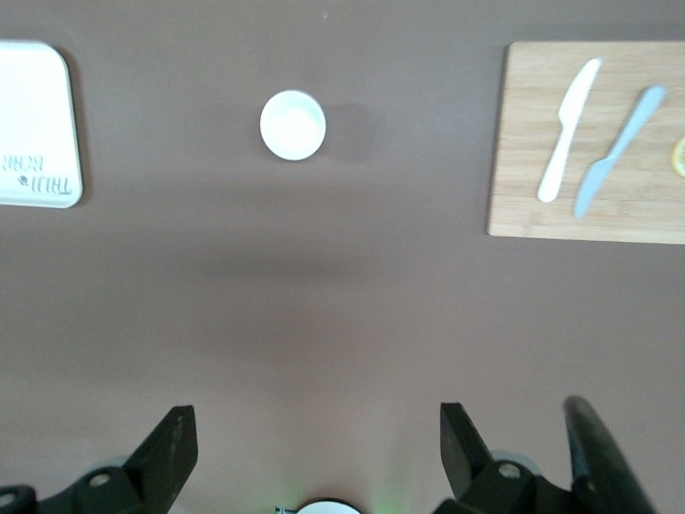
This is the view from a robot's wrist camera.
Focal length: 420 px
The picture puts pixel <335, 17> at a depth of 0.517 metres.
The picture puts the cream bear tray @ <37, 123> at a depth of 0.585 metres.
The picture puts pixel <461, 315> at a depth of 0.600 metres.
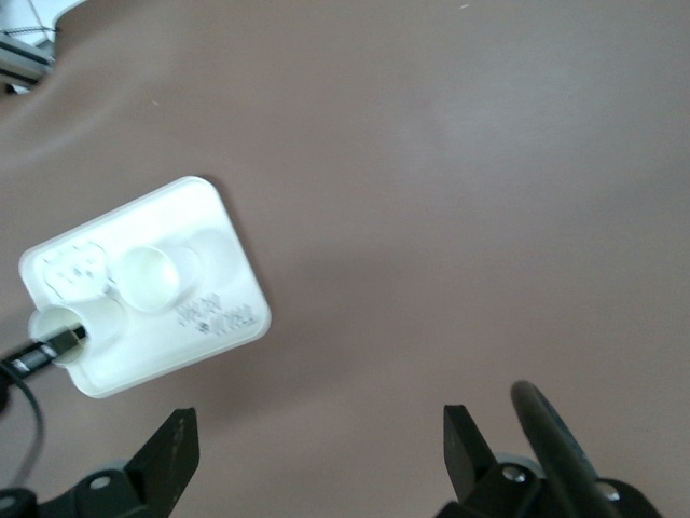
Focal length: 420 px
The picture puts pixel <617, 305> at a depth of 0.481 metres.
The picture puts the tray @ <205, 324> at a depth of 0.552 metres.
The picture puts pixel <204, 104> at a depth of 0.512 metres.
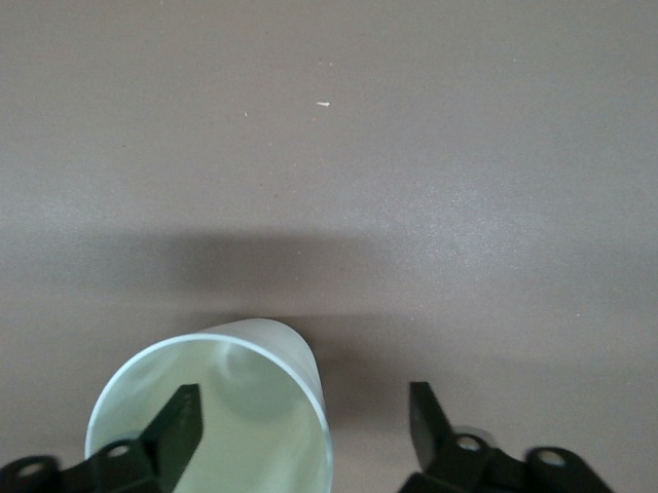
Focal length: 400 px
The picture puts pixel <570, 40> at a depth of 0.194 metres.
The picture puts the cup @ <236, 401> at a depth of 0.193 metres.
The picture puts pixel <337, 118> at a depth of 0.197 metres.
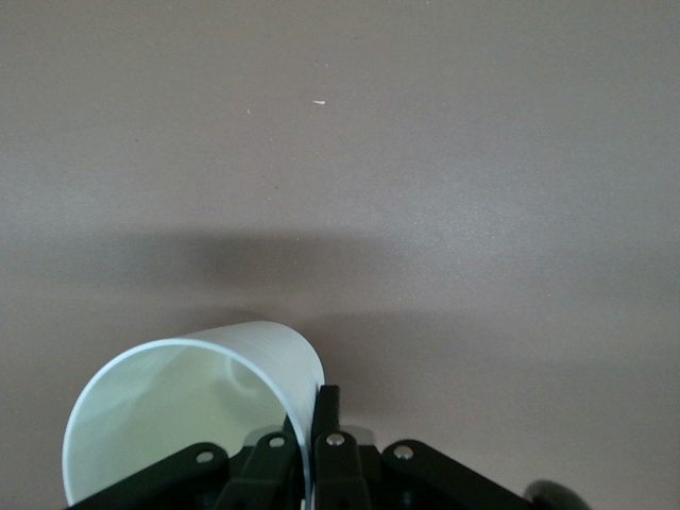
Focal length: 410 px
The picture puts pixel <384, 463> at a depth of 0.109 metres.
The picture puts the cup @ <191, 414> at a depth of 0.179 metres.
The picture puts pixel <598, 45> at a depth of 0.218 metres.
